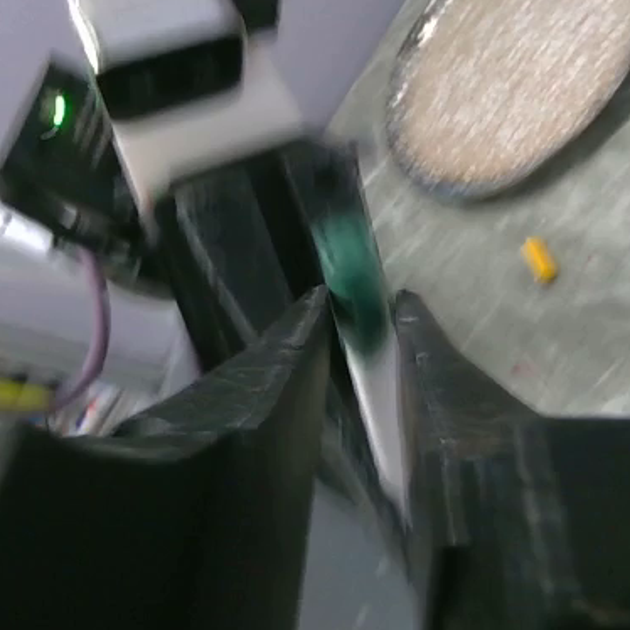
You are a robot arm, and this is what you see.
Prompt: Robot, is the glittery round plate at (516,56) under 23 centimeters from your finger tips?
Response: nope

